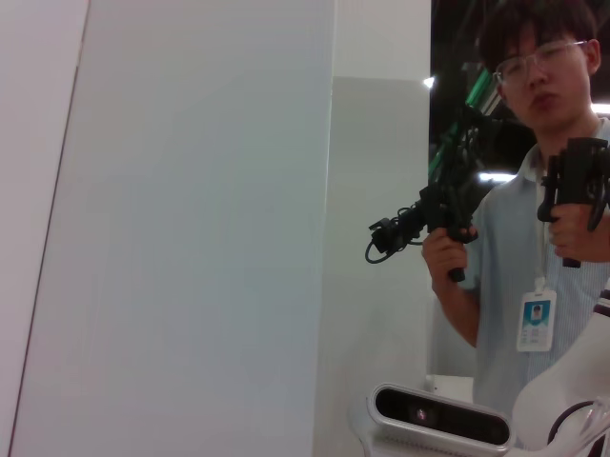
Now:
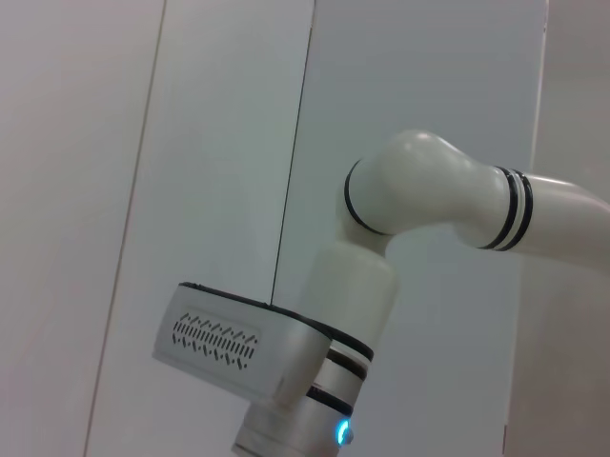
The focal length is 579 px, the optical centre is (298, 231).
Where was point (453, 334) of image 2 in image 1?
[247, 431]
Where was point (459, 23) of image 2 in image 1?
[247, 85]
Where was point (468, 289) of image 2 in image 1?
[263, 376]
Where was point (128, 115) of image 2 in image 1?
out of view
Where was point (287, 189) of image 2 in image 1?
[42, 262]
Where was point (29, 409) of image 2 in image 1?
out of view
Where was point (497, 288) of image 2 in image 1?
[293, 372]
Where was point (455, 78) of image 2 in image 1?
[244, 142]
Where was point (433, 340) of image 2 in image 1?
[224, 441]
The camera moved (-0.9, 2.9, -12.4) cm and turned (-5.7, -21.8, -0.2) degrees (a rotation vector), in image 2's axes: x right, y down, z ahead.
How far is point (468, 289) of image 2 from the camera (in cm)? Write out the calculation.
Same point in image 1: (263, 376)
Lens distortion: small
With the camera's turn undone = (263, 376) rotated by (5.7, 21.8, 0.2) degrees = (488, 321)
Parallax in y = 321 - 289 = 32 px
Pixels from centre = 321 - 231 = 90 px
Depth = (focal length * move down - pixels from centre * move ahead) / parallax = (579 * 2.9 - 90 * (-12.4)) / 32 = (1679.1 - (-1116)) / 32 = 2795.1 / 32 = 87.3 cm
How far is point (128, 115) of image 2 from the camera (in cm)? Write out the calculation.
Same point in image 1: out of view, so can't triangulate
Depth by eye ~ 62.2 cm
